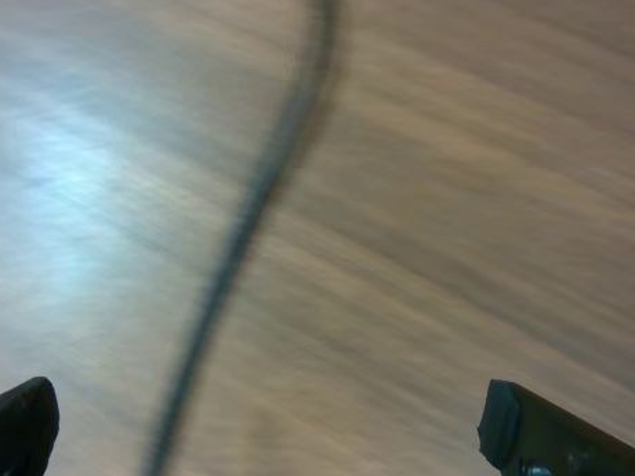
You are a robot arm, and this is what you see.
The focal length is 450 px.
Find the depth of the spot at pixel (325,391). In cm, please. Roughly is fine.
17 cm.
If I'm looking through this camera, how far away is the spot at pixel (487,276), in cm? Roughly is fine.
18 cm.
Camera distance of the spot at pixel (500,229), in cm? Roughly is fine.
19 cm.
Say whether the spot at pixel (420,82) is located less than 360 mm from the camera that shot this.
Yes.
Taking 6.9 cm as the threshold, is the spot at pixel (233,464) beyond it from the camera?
Yes.
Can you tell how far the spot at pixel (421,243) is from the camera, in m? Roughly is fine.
0.18 m.
